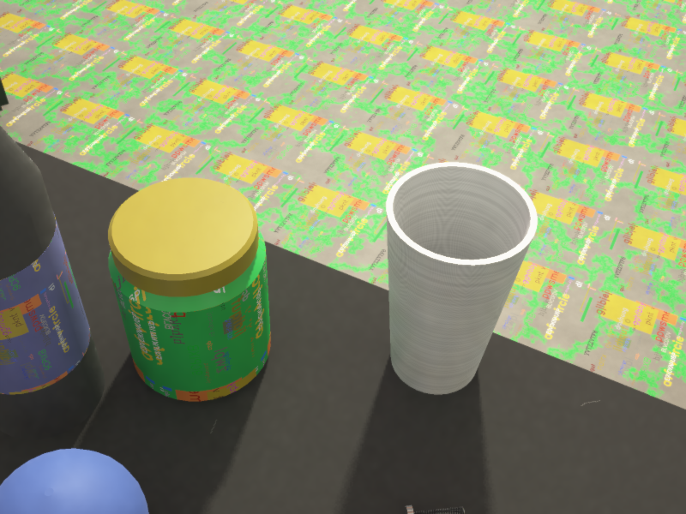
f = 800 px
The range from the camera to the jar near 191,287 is three hundred fifty-six millimetres.
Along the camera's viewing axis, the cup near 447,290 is three hundred fifty-six millimetres out.
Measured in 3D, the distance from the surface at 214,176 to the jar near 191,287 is one thousand four hundred four millimetres.
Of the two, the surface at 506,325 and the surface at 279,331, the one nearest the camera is the surface at 279,331.
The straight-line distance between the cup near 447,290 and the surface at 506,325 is one thousand one hundred forty-five millimetres.
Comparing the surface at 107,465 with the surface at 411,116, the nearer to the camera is the surface at 107,465.
